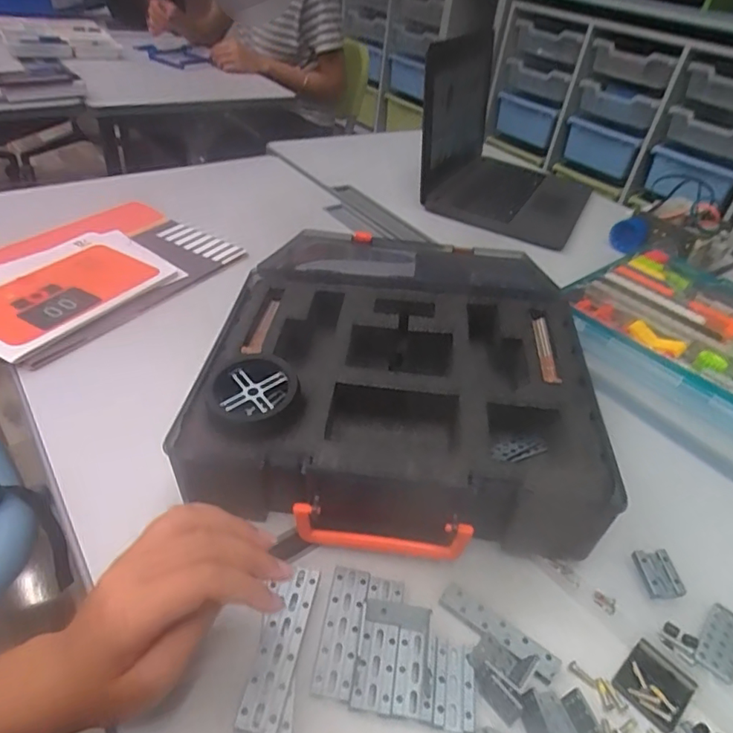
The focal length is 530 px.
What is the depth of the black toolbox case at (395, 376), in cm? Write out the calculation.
Opposite edges: (163, 441), (627, 499)
True size ~ 41.0 cm
Size in pixels = sqrt((627 - 163)**2 + (499 - 441)**2) = 468 px
Distance from the camera = focal length * true size / size in pixels = 530 * 41.0 / 468 = 46.4 cm
